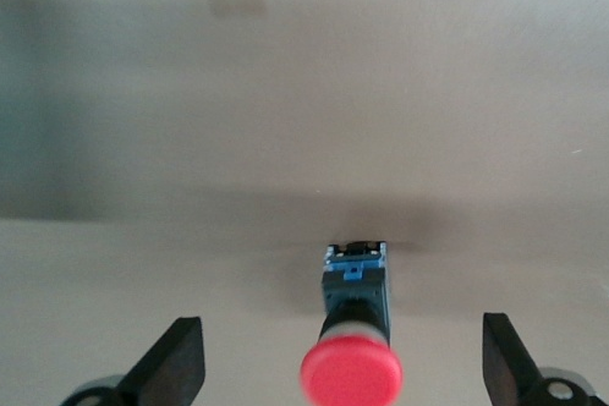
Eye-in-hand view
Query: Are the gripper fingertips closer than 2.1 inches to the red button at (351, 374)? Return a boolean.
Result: true
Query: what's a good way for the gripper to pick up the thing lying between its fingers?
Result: close the fingers gently on both sides of its body, and try not to press the cap in.
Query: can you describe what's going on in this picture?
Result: a push button switch with a round red cap and a blue and black body is lying on a plain, pale surface. two black gripper fingers poke in from the bottom corners, one on each side of it. there's a soft shadow across the surface behind the switch, and the rest of it is empty.
